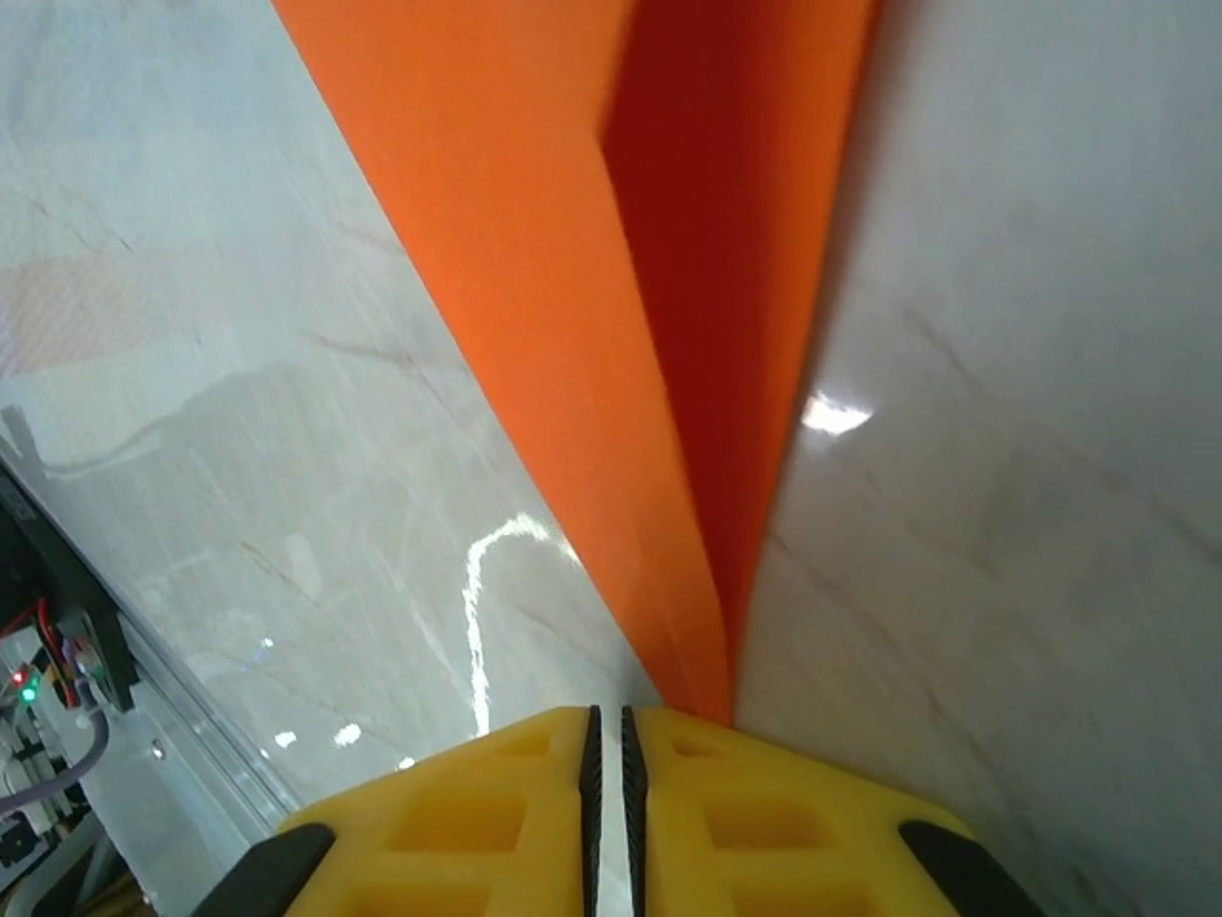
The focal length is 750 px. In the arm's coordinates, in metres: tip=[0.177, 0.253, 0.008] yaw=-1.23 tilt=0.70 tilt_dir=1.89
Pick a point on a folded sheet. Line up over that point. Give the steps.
Folded sheet: at (554, 287)
Going straight down, the gripper lands at: (629, 729)
Error right in the image ≈ -0.008 m
Error up in the image ≈ 0.056 m
Image right, in the arm's axes = (cos(yaw), sin(yaw)) = (cos(-1.23), sin(-1.23)) = (0.334, -0.942)
Image up, in the arm's axes = (-sin(yaw), cos(yaw)) = (0.942, 0.334)
Move = error right · image right + error up · image up = -0.008 · (0.334, -0.942) + 0.056 · (0.942, 0.334) = (0.050, 0.026) m
New position = tip + move = (0.177, 0.253) + (0.050, 0.026) = (0.227, 0.279) m
Length of the move = √(0.050² + 0.026²) = 0.056 m
Lined up before moving (within 0.02 m)? 0.056 ≥ 0.02, so no
